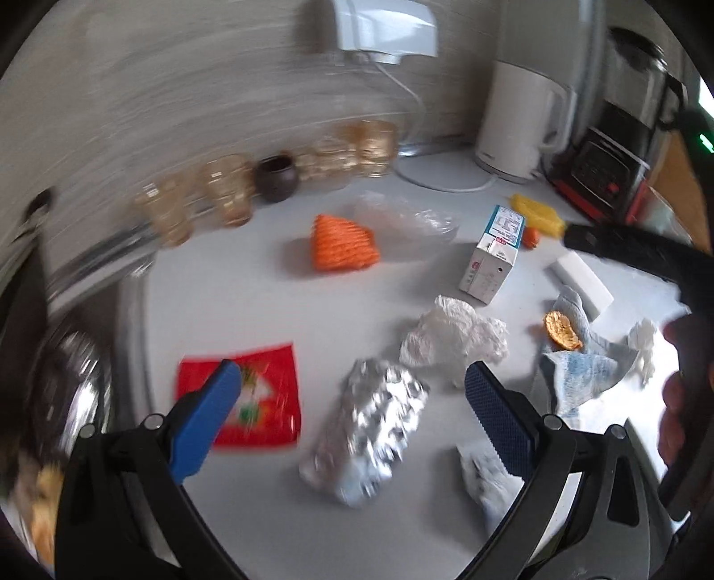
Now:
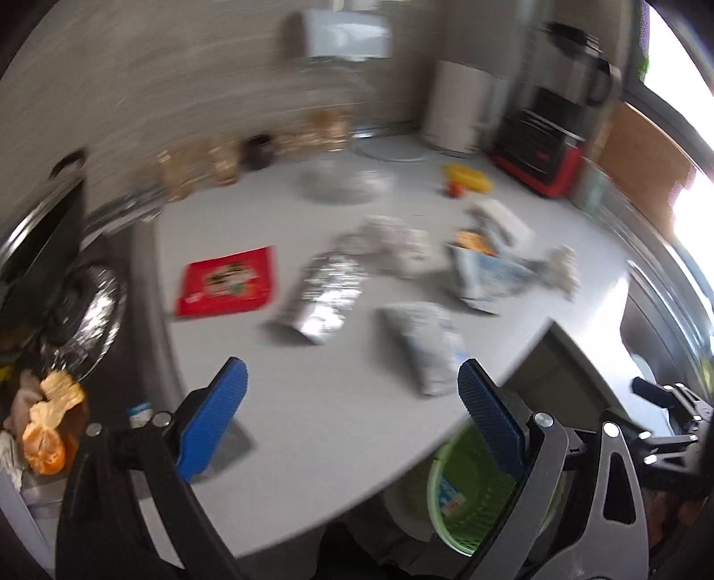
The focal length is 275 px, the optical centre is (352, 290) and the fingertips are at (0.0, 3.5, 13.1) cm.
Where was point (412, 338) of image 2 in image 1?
[489, 507]
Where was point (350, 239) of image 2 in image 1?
[406, 338]
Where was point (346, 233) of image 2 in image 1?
[399, 316]
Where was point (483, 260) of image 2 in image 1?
[573, 363]
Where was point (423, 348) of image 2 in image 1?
[500, 516]
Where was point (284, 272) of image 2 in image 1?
[314, 389]
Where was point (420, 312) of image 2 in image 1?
[496, 462]
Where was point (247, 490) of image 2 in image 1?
out of view
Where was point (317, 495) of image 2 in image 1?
out of view
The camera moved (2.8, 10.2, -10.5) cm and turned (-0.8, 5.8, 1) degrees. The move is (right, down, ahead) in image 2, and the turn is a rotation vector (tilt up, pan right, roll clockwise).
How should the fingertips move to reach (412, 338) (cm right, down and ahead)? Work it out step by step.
Match in image 1: (489, 507)
Lens distortion: too large to triangulate
Depth by eye ≈ 24.9 cm
Right of the camera ≈ 5.5 cm
Down from the camera ≈ 4.5 cm
From the fingertips = (right, down, depth) - fingertips = (5.5, 4.5, 24.9) - (0.0, 3.5, 13.1) = (5.5, 1.0, 11.8) cm
Between the fingers? no
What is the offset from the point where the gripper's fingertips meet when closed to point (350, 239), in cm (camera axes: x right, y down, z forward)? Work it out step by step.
Match in image 1: (406, 338)
Lens distortion: small
Without the rotation = (406, 338) rotated by (0.8, -5.8, -1) degrees = (378, 333)
Parallax in y = 333 - 239 = 94 px
Pixels from centre = 333 - 290 = 43 px
Depth = (focal length · move down - pixels from centre · move ahead) / parallax = (275 · 10.2 - 43 · (-10.5)) / 94 = (2805 - (-451.5)) / 94 = 3256.5 / 94 = 34.6 cm
Right of the camera = (x - centre x) · depth / focal length = (350 - 352) · 34.6 / 275 = -0.3 cm
Down from the camera = (y - centre y) · depth / focal length = (239 - 290) · 34.6 / 275 = -6.4 cm
From the fingertips = (right, down, depth) - fingertips = (-0.3, -6.4, 34.6) - (0.0, 3.5, 13.1) = (-0.3, -9.9, 21.5) cm
Between the fingers? no
